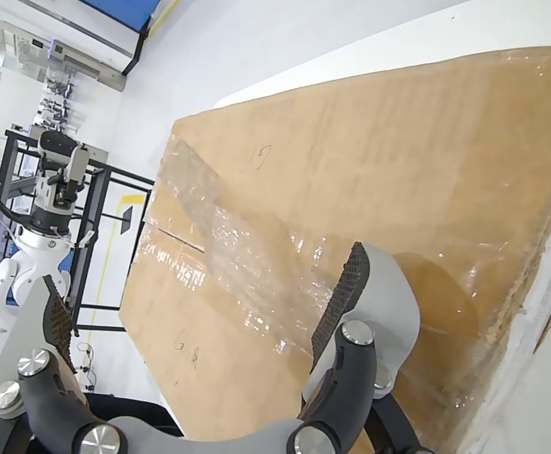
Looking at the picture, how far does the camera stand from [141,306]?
28.4cm

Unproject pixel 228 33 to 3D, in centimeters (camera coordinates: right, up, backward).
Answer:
(-36.2, 142.0, -218.1)

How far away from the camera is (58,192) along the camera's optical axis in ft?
1.26

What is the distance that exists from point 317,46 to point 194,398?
159.3 centimetres

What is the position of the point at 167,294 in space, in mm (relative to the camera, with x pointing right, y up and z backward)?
(-108, -66, -259)

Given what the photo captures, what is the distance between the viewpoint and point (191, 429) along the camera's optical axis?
7.52 inches

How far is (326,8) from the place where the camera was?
145.5cm

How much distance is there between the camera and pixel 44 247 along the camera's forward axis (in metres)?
0.39

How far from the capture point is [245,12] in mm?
2062

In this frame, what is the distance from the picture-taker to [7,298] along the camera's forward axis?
385mm

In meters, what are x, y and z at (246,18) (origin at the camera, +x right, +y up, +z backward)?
(-0.210, 1.405, -2.028)

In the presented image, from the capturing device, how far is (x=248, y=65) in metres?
1.89

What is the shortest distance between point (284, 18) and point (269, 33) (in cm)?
12.0

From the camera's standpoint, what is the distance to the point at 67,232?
426mm
